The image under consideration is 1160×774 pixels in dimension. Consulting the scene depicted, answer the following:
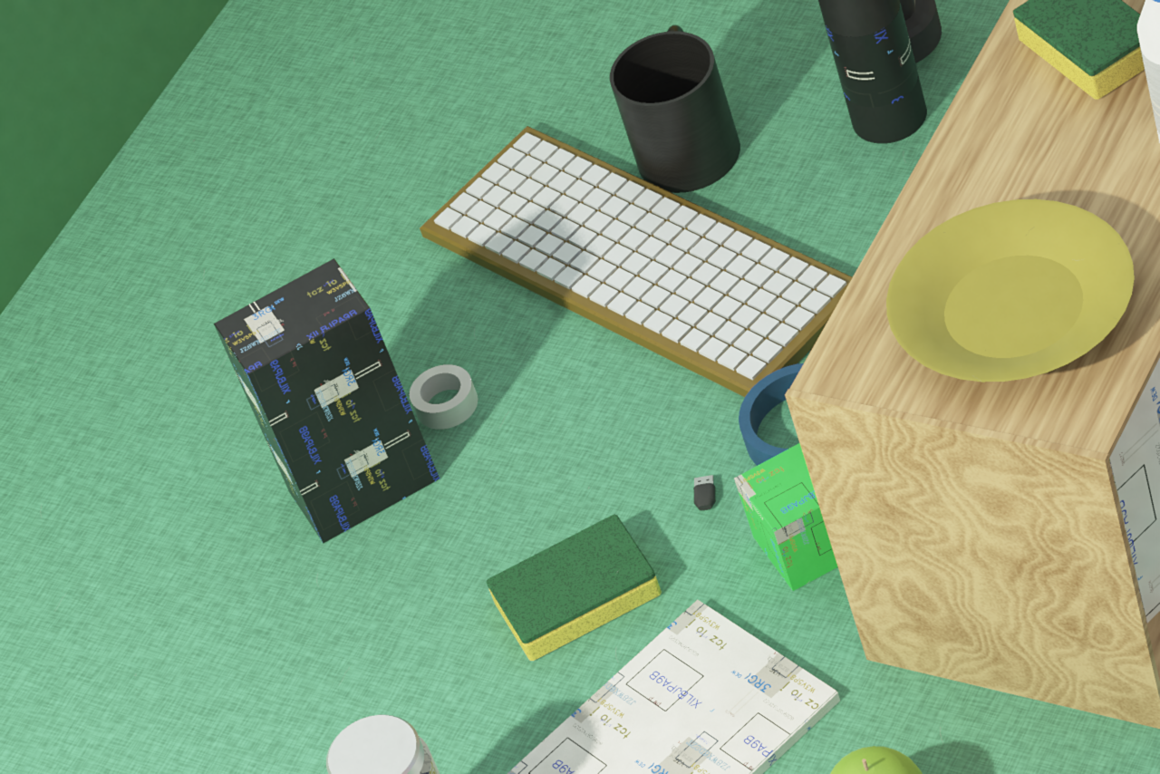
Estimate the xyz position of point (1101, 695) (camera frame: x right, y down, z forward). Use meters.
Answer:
(0.351, 0.207, 2.743)

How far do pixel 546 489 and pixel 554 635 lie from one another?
15.6cm

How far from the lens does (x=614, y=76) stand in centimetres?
317.9

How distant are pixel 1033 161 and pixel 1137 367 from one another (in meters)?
0.208

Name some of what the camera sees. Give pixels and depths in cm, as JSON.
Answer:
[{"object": "plug", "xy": [704, 492], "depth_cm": 297.3}, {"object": "keyboard", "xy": [640, 261], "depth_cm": 314.1}]

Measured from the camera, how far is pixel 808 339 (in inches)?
119.99

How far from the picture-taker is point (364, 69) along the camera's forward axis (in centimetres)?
340.0

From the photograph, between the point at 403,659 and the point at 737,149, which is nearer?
the point at 403,659

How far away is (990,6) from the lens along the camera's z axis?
128.52 inches

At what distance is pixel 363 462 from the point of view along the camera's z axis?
301.3 cm

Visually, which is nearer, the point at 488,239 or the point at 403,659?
the point at 403,659

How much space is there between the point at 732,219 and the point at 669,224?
51 millimetres

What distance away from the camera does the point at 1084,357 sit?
2.605 m

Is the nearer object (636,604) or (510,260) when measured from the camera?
(636,604)

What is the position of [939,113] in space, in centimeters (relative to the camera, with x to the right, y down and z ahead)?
(28.1, -21.4, 319.5)

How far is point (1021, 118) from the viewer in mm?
2767

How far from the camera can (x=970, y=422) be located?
2.591 m

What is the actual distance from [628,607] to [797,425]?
30.7 cm
